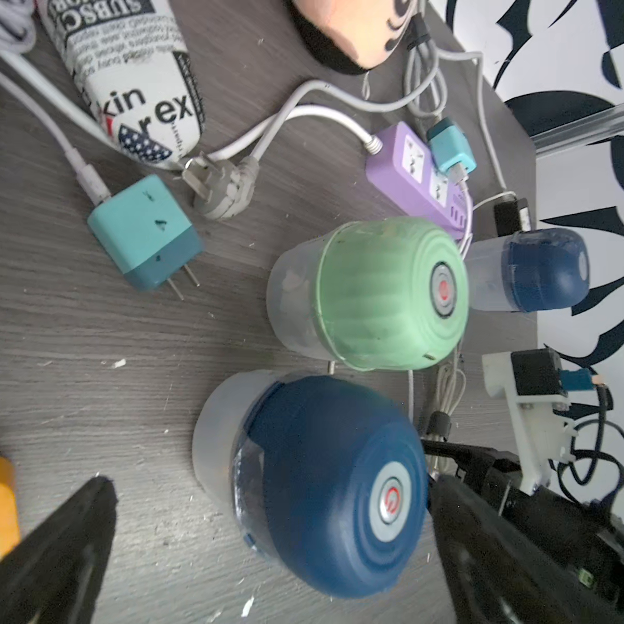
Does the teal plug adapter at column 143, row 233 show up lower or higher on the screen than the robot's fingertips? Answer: In the 2D image, the teal plug adapter at column 143, row 233 appears higher than the robot's fingertips.
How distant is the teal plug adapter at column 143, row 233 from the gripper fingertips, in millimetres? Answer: From the fingertips, the distance to the teal plug adapter at column 143, row 233 comes to 130 millimetres.
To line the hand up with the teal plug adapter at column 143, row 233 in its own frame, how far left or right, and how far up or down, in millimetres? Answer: To line the gripper up with the teal plug adapter at column 143, row 233 in its own frame, it should move 62 millimetres left and 37 millimetres up.
